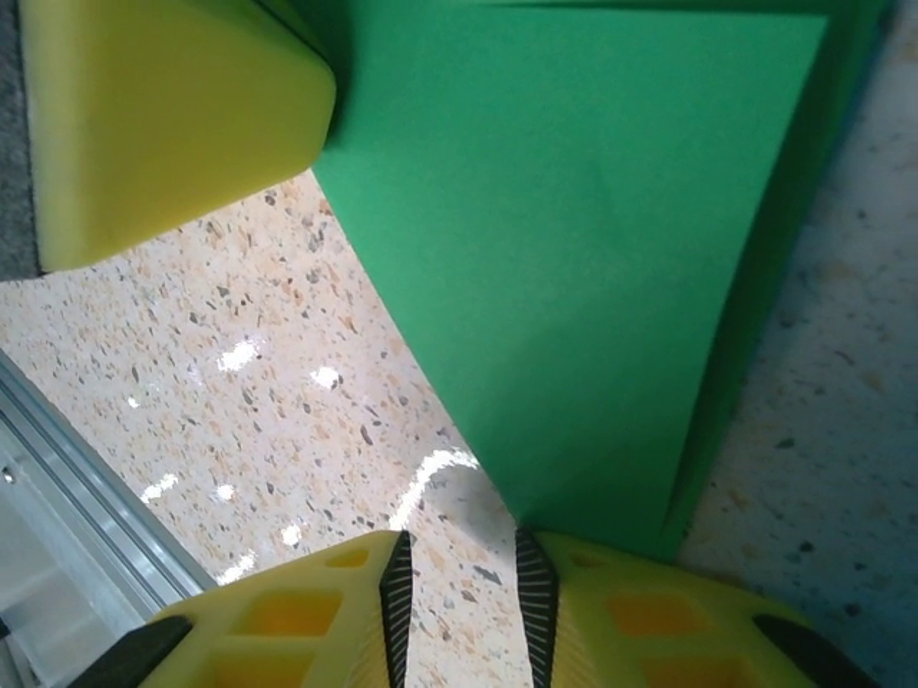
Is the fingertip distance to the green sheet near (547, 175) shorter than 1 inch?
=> No.
